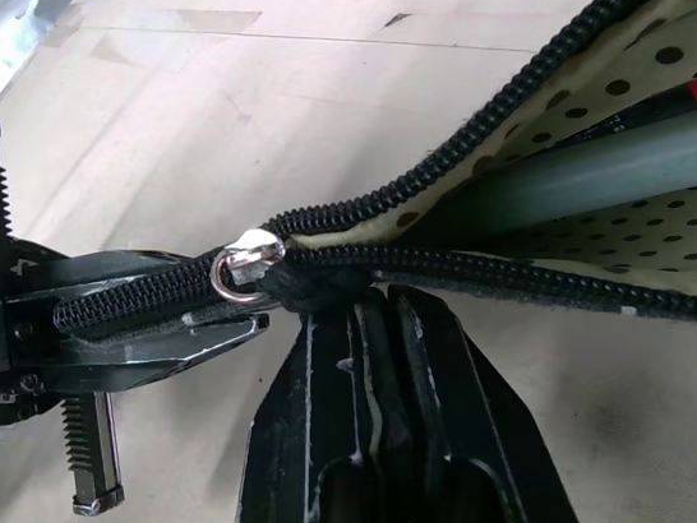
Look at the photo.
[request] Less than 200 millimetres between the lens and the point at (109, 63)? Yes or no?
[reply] No.
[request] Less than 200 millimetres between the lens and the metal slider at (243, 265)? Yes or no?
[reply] Yes.
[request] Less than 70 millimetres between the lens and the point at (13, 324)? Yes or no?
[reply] No.
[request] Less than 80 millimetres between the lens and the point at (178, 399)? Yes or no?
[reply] No.
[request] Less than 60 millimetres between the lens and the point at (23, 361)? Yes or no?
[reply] No.
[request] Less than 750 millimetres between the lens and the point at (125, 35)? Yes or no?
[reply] Yes.
